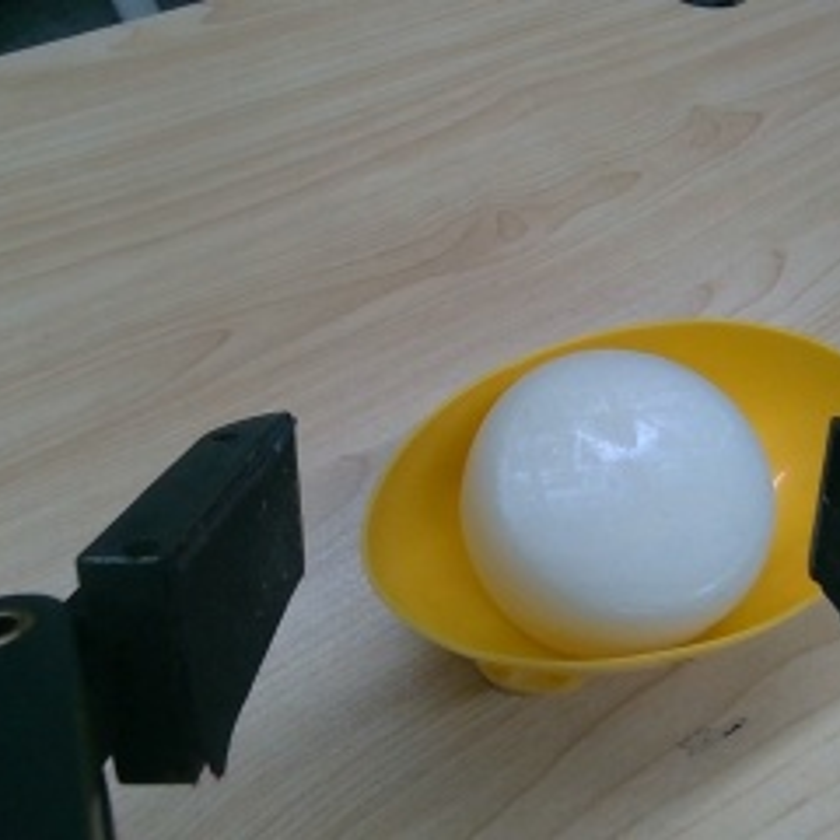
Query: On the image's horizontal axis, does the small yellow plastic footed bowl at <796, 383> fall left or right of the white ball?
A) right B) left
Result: A) right
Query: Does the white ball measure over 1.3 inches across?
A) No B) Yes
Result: B) Yes
